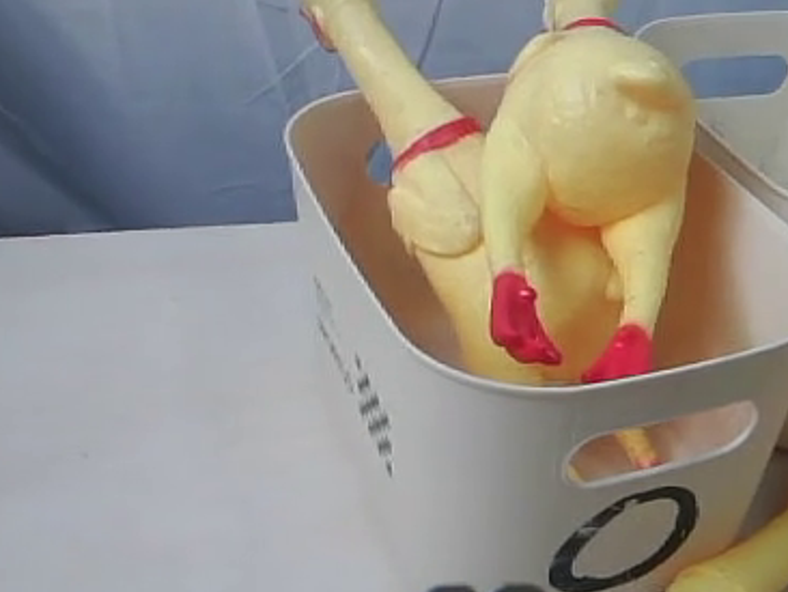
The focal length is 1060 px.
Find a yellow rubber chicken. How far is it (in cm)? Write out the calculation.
Pixel: (593, 130)
Edge pixels: (484, 150), (686, 182)
Apparent size = √((686 − 484)² + (182 − 150)²) = 205 px
True size ≈ 8.5 cm
Depth = focal length × true size / apparent size = 1060 × 8.5 / 205 = 44.0 cm
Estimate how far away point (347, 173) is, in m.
0.537
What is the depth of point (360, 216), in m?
0.555
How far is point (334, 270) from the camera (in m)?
0.431
